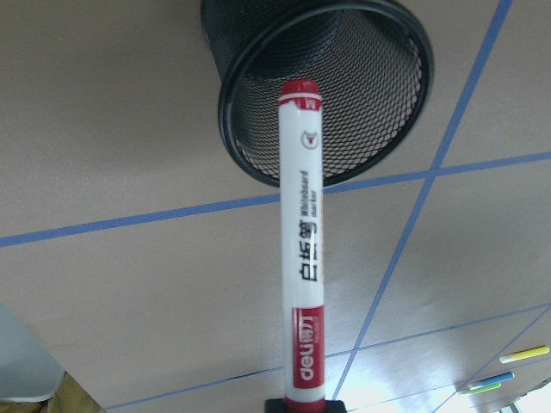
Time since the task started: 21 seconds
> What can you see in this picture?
I see a red and white whiteboard marker in front of a black mesh cup, over a pale surface with blue lines, with a few more colourful items near the lower right corner.
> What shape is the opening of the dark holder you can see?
The opening is round.
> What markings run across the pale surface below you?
Blue lines cross the surface.
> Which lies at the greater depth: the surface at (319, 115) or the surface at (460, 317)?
surface at (460, 317)
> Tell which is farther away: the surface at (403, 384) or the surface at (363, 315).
surface at (403, 384)
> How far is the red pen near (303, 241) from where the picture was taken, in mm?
132
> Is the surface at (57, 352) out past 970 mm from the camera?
nope
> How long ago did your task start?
The task started 21 seconds ago.
